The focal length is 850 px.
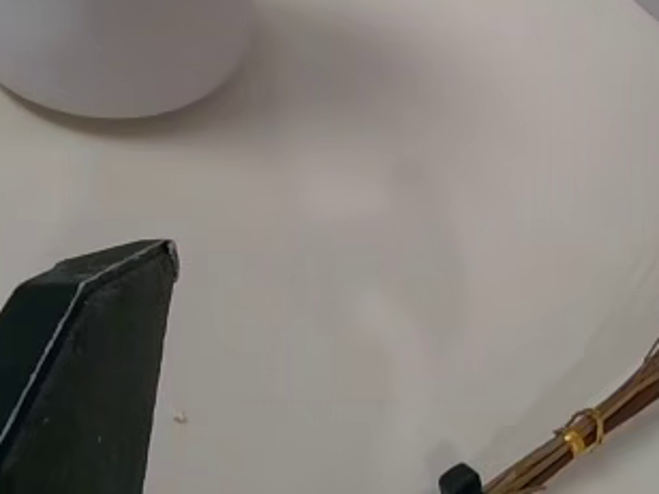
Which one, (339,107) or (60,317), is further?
(339,107)

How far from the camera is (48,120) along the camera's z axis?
0.241m

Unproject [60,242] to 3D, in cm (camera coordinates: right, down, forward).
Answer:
(-6.9, -0.1, 22.1)

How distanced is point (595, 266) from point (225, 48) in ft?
0.432

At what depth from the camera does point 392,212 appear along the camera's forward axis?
0.254 m

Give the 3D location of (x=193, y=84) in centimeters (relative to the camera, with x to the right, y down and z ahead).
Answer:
(-3.6, -4.3, 22.5)

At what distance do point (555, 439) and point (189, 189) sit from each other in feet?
0.387

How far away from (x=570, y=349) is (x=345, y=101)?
104 mm

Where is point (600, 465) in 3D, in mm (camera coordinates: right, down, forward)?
(71, 57, 221)

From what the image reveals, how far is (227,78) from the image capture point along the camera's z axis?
236 millimetres

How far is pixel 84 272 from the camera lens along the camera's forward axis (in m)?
0.085

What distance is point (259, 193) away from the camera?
0.804 ft

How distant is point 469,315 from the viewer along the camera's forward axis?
240mm

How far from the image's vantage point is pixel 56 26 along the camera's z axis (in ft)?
0.651

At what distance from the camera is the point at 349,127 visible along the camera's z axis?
10.45 inches

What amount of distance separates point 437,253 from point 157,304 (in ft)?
0.530

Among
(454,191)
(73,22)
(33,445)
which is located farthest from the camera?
(454,191)

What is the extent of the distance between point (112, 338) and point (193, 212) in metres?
0.156

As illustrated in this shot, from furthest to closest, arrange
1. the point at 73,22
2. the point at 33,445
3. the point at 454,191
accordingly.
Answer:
1. the point at 454,191
2. the point at 73,22
3. the point at 33,445

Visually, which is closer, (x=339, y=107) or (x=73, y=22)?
(x=73, y=22)

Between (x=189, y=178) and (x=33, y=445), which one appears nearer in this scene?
(x=33, y=445)

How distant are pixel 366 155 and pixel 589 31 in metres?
0.142

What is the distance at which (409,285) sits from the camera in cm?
24.2
